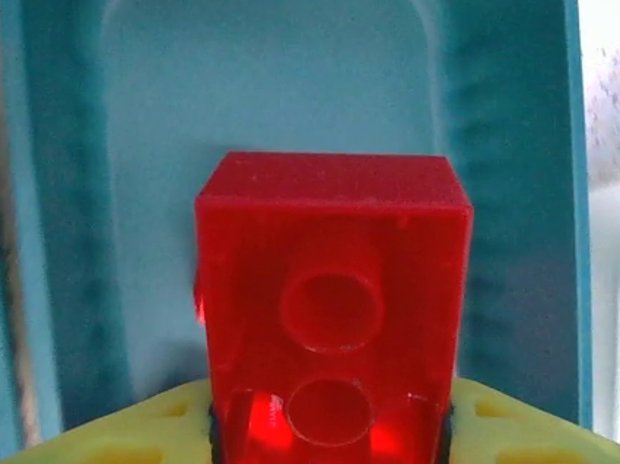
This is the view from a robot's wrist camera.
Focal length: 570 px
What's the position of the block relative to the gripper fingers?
The block is between the two gripper fingers.

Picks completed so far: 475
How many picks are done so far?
475 picks are done so far.

How far is the red lego near (x=330, y=279) from where the picture was taken? Reply in plain English.
Along the camera's viewing axis, the red lego near (x=330, y=279) is 6.9 centimetres out.

Tell me which of pixel (x=540, y=339) and pixel (x=356, y=461) is more distant from the lens. Reply in plain English.
Of the pair pixel (x=540, y=339) and pixel (x=356, y=461), the one farther out is pixel (x=540, y=339).

please estimate depth for pixel (x=97, y=0)
Reply in plain English.
The depth of pixel (x=97, y=0) is 19.1 centimetres.

Measure how far the red lego near (x=330, y=279) and pixel (x=356, y=461) are from each other. Reply in plain English.
The vector from the red lego near (x=330, y=279) to pixel (x=356, y=461) has a length of 2.8 centimetres.

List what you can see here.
A red toy brick, a teal tray and two yellow gripper fingers.

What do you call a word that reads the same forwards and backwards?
It's called a palindrome.

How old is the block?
Can't tell from a photo.

